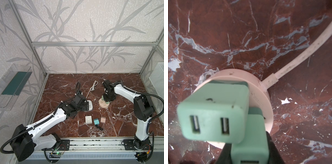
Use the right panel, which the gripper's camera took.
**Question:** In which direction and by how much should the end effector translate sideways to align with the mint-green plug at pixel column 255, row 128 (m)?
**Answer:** 0.007 metres to the right.

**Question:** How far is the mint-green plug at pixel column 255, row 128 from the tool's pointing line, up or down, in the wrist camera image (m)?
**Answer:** 0.023 metres up.

